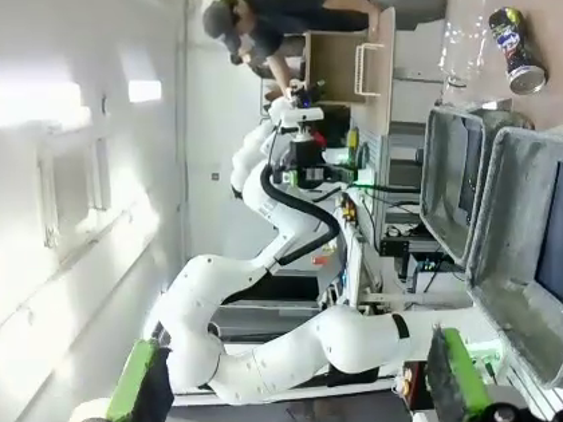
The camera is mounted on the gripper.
what depth is the surface at <317, 357> at
(1) 3.1 ft
(2) 0.9 ft
(3) 1.7 ft
(4) 5.8 ft
-> (1)
What distance separates the surface at <34, 34> from the camera?
(1) 7.7 ft
(2) 3.0 ft
(3) 4.8 ft
-> (1)
What depth would a depth sensor at the camera report for the surface at <6, 213>?
(1) 11.3 ft
(2) 7.0 ft
(3) 4.3 ft
(4) 18.3 ft
-> (2)
Let me know the depth of the surface at <485, 421>. Give it in feet.
-> 0.3 ft
Could you figure out which of the surface at <74, 223> and the surface at <113, 260> is farther away?
(1) the surface at <74, 223>
(2) the surface at <113, 260>
-> (2)
